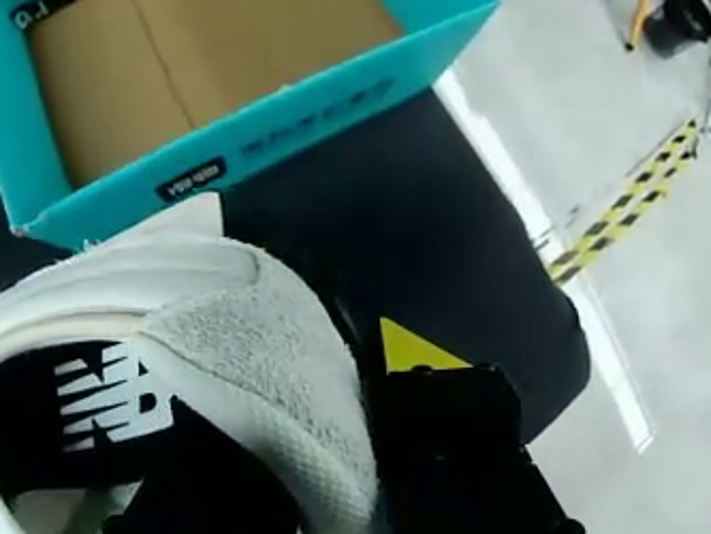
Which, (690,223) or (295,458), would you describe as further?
(690,223)

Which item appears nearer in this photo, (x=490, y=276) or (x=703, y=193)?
(x=490, y=276)

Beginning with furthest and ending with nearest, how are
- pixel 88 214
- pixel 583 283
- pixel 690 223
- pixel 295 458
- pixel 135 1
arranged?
pixel 690 223, pixel 583 283, pixel 135 1, pixel 88 214, pixel 295 458

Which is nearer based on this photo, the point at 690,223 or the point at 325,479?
the point at 325,479

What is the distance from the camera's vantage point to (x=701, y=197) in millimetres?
1524

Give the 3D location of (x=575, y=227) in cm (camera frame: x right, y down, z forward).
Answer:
(72.5, -10.1, 137.1)

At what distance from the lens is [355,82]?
1.033 ft

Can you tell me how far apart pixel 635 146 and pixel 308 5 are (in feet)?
5.022

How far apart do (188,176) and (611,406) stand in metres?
1.593

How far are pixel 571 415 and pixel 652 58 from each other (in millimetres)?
1507

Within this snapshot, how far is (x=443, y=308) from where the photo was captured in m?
0.450

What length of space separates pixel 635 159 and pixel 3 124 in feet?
5.936

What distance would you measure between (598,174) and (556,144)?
20.7 centimetres

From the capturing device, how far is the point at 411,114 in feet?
1.487

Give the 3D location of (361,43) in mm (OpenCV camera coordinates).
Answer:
(7, -235, 438)

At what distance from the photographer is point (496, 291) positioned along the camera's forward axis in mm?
463

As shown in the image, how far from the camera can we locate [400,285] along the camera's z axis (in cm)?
44.2

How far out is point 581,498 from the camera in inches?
52.95

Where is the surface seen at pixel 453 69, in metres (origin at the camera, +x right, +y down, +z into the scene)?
(0.318, -0.618, 1.316)

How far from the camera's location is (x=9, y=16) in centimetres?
31.5

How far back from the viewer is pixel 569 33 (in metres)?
1.428

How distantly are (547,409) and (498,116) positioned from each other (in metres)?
1.106

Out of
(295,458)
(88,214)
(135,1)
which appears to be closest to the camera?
(295,458)
